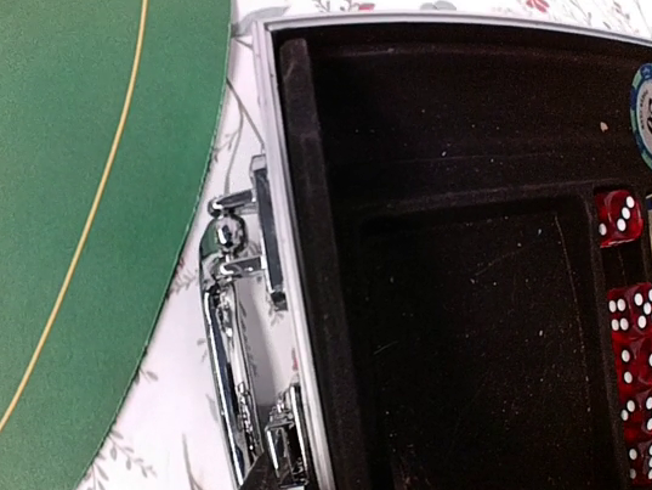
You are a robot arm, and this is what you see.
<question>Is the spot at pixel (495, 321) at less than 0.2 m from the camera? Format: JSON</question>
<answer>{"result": true}</answer>
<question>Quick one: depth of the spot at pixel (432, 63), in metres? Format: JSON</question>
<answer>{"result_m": 0.106}</answer>
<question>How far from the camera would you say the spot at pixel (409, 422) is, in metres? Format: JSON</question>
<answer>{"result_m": 0.101}</answer>
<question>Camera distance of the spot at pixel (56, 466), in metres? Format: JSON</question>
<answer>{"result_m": 0.106}</answer>
